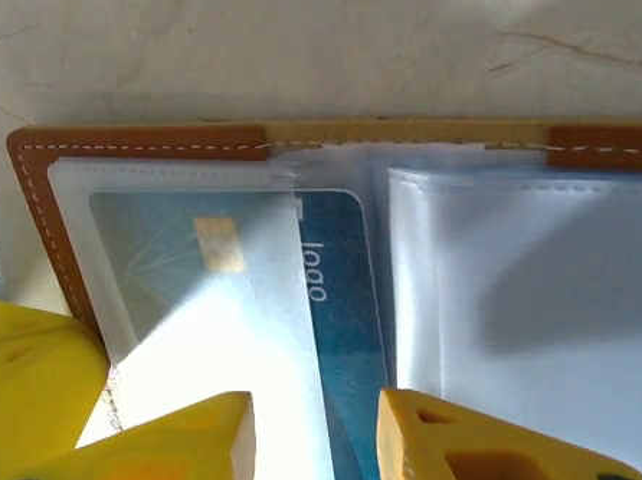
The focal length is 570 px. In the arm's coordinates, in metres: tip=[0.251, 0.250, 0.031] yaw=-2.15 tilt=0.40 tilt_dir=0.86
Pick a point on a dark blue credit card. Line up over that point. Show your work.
Dark blue credit card: at (341, 293)
Spot straight below the gripper: (341, 374)
Error right in the image ~ 0.000 m
Error up in the image ~ 0.018 m
Image right, in the arm's axes = (cos(yaw), sin(yaw)) = (cos(-2.15), sin(-2.15)) = (-0.547, -0.837)
Image up, in the arm's axes = (-sin(yaw), cos(yaw)) = (0.837, -0.547)
Move = error right * image right + error up * image up = 0.000 * (-0.547, -0.837) + 0.018 * (0.837, -0.547) = (0.015, -0.010) m
Target = tip + move = (0.251, 0.250) + (0.015, -0.010) = (0.266, 0.240) m
Length of the move = sqrt(0.015**2 + (-0.010)**2) = 0.018 m
Already lined up (within 0.02 m)? 0.018 < 0.02, so yes
